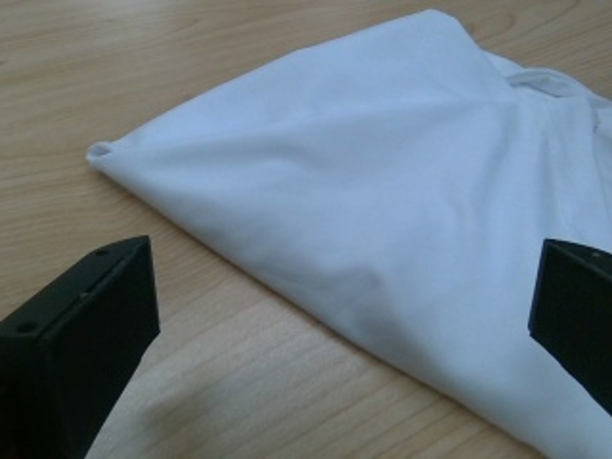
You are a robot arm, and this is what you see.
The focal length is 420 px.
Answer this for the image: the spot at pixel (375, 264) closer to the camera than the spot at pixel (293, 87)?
yes
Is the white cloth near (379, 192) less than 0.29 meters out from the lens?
yes
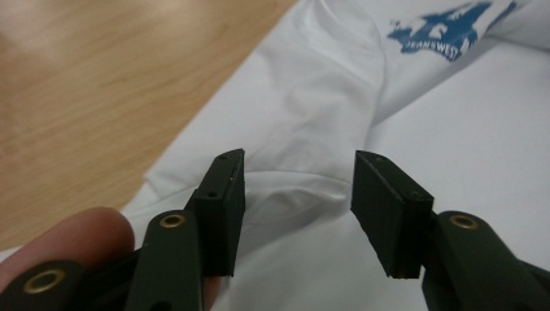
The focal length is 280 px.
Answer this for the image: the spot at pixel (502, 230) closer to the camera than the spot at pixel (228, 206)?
no
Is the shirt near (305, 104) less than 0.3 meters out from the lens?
yes
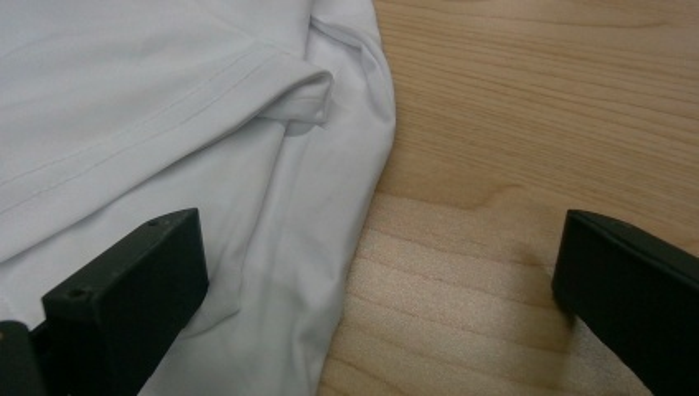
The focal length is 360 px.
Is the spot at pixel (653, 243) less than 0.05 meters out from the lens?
no
